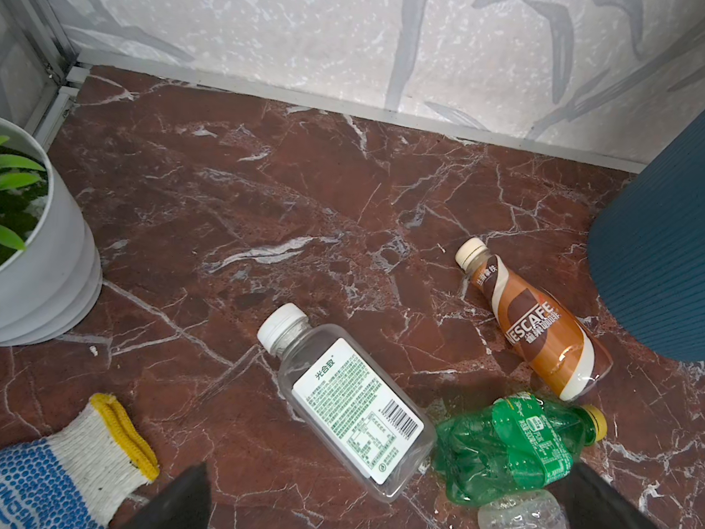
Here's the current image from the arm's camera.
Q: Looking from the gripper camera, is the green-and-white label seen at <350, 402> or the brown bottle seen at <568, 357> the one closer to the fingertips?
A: green-and-white label
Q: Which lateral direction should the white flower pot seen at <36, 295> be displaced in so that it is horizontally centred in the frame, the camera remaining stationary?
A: right
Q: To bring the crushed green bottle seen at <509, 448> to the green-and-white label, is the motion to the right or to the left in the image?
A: left
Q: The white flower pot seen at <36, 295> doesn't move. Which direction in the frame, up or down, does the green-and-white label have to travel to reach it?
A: up
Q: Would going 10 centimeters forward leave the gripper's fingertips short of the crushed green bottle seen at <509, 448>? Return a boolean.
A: true
